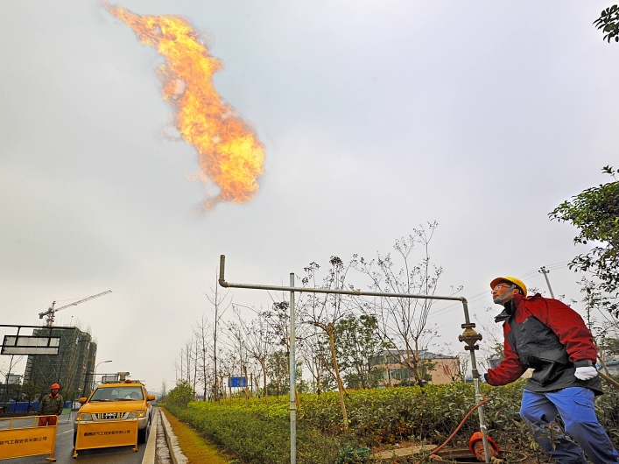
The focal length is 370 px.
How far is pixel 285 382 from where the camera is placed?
2377 centimetres

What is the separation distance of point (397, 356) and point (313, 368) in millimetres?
8879

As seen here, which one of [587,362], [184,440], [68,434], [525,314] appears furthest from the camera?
[68,434]

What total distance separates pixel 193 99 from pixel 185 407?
2433 cm

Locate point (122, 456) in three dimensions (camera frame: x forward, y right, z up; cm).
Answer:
(856, -445, -532)

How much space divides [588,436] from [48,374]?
68.2 m

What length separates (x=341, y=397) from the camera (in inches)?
296

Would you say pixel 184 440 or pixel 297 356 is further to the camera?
pixel 297 356

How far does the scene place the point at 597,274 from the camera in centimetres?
904

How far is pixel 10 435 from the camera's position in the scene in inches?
289

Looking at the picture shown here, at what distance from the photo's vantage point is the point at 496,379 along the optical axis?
430 cm

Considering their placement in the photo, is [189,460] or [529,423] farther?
[189,460]

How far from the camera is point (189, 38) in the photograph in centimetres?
984

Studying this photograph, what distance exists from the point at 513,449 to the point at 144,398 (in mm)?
9620

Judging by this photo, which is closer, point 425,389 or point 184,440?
point 425,389

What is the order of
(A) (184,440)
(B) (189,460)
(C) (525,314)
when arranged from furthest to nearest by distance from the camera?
(A) (184,440), (B) (189,460), (C) (525,314)

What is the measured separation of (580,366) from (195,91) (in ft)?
32.6

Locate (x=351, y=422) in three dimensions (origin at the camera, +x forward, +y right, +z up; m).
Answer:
(7.79, 0.88, -4.04)

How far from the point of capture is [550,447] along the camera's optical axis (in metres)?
3.71

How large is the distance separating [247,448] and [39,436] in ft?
16.4

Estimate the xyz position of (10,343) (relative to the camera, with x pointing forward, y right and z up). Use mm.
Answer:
(19436, -16206, -6039)

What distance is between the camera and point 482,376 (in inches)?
180

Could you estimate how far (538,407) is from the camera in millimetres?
3923
